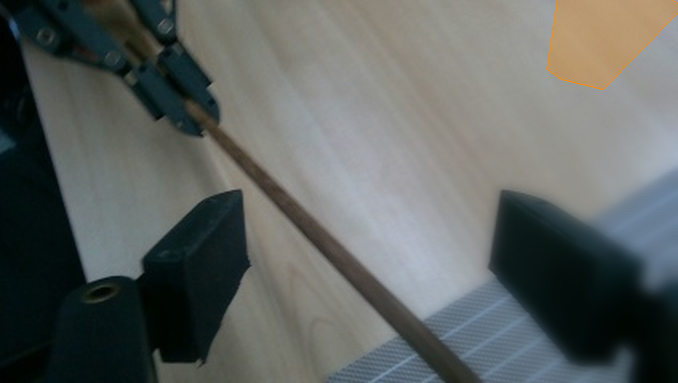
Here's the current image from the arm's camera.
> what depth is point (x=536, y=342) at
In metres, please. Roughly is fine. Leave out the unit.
0.18
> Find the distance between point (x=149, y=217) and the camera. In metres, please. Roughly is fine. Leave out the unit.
0.20
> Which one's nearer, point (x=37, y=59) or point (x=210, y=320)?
point (x=210, y=320)
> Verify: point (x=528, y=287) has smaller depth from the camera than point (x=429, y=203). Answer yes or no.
yes
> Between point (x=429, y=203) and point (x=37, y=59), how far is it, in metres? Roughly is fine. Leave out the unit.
0.28
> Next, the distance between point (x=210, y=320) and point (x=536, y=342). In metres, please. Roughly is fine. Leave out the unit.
0.18
